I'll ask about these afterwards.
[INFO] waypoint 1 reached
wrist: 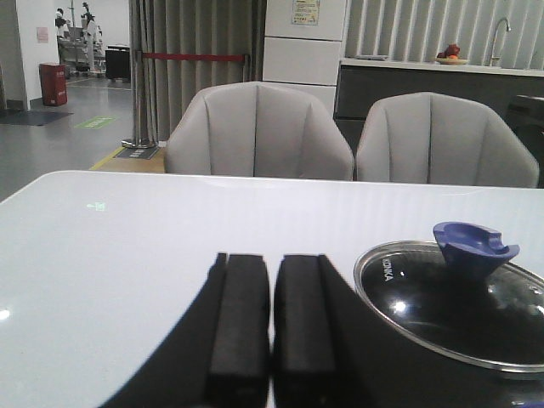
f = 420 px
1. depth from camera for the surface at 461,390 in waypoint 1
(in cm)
6.9 centimetres.
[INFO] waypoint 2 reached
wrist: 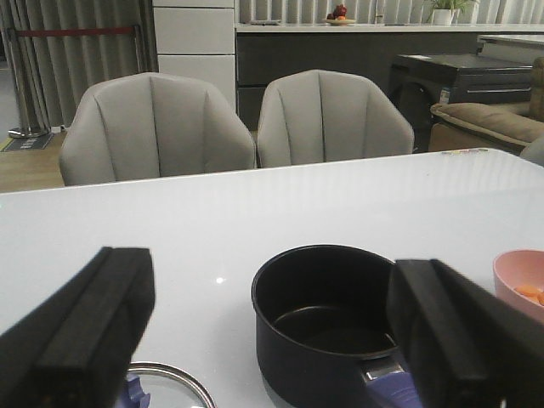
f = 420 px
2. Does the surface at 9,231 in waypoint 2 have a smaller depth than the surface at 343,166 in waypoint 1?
Yes.
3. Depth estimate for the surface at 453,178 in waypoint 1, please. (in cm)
118.7 centimetres.
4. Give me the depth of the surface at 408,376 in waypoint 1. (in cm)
7.0 centimetres.
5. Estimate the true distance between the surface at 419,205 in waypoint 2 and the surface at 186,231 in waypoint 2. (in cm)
43.9 centimetres.
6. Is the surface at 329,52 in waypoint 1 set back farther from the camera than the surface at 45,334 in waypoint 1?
Yes.
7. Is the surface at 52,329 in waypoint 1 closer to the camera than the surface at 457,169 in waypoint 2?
Yes.
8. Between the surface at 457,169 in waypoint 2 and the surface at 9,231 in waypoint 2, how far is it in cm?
91.1 centimetres.
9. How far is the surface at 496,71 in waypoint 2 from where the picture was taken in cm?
196.7 centimetres.
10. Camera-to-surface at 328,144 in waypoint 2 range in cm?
130.5 centimetres.
